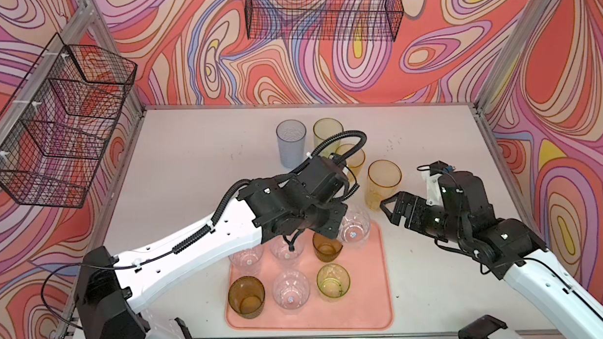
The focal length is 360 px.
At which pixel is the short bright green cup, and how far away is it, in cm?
(333, 281), 85.0 cm
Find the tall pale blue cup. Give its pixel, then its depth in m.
(290, 133), 1.044 m
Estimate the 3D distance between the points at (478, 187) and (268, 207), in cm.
34.2
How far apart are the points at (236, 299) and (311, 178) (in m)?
0.378
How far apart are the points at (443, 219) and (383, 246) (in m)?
0.310
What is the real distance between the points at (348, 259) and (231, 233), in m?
0.499
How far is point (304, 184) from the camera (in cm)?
55.0
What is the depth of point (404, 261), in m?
0.898
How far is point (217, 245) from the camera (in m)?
0.462
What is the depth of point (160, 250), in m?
0.442
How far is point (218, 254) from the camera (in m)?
0.473
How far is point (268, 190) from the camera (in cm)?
51.8
